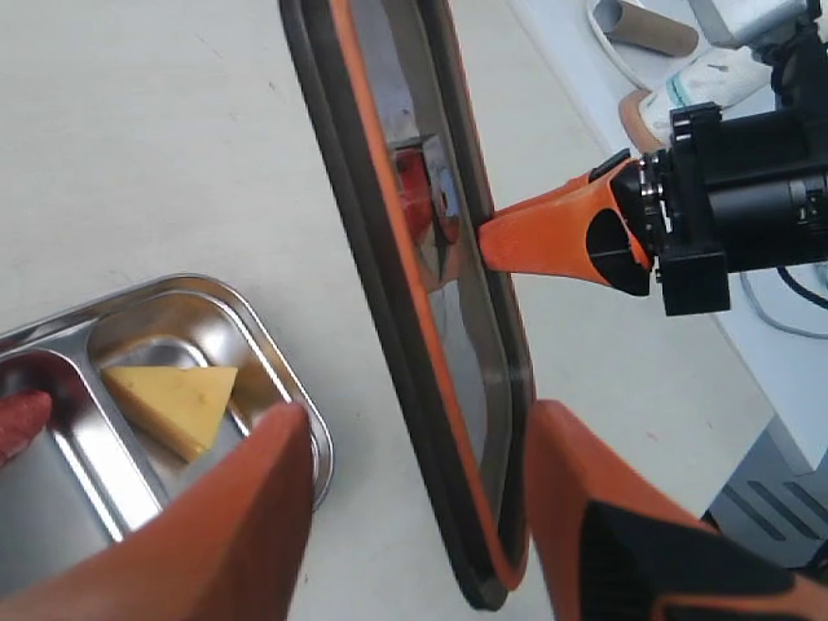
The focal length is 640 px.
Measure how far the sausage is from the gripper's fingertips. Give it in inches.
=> 10.8 inches
